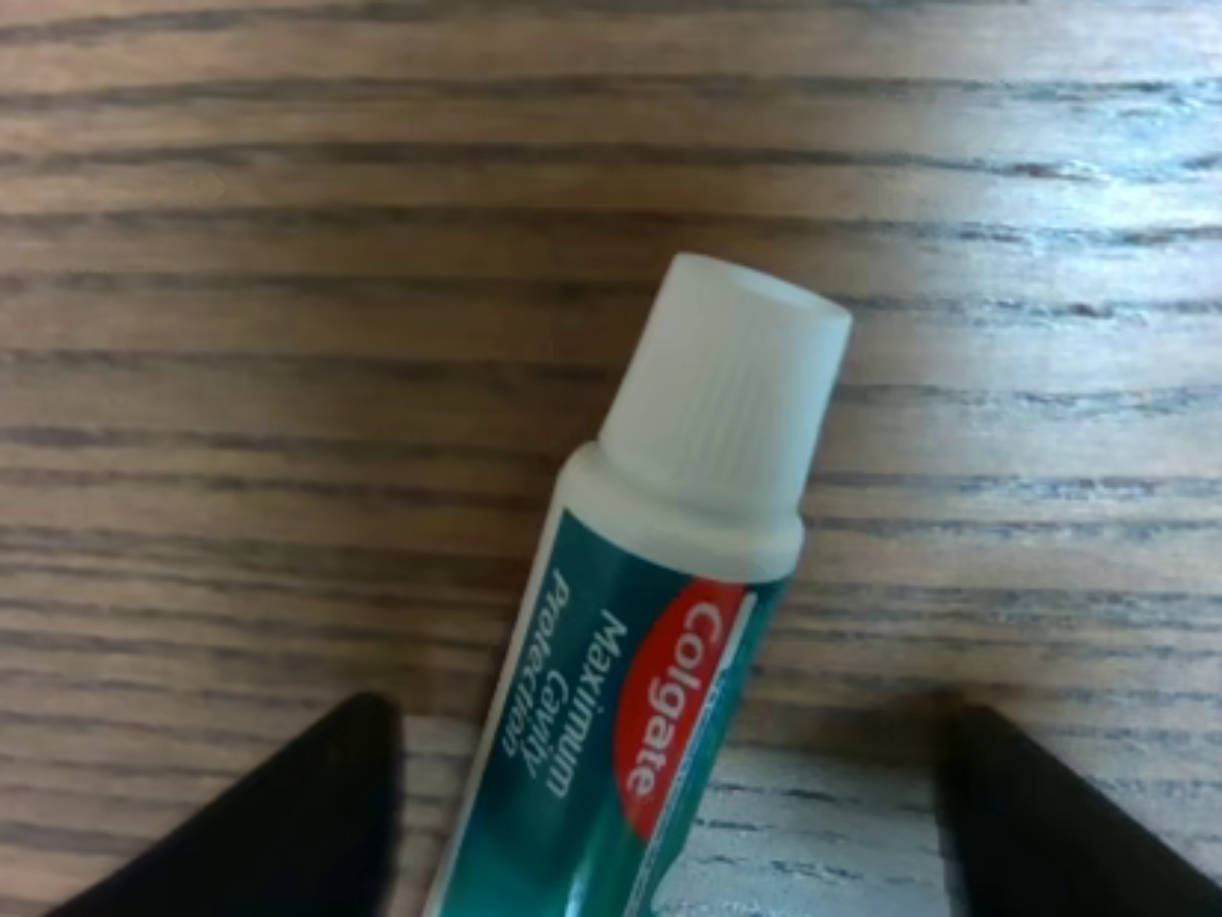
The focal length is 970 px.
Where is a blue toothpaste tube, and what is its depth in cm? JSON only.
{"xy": [673, 525], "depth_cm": 8.1}
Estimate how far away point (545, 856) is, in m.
0.087
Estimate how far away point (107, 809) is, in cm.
11.8
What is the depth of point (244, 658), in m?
0.112
